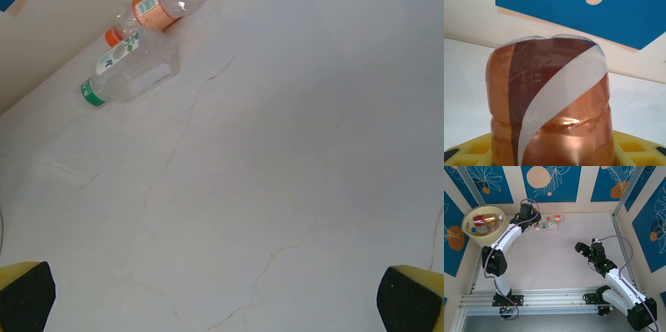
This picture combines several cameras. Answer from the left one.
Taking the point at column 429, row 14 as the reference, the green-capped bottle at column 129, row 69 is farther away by 144 mm.
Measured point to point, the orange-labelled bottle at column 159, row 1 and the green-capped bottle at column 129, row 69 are 96 mm apart.
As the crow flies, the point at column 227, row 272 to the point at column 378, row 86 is 194 mm.
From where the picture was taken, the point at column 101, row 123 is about 482 mm away.
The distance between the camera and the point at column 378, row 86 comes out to 269 mm.
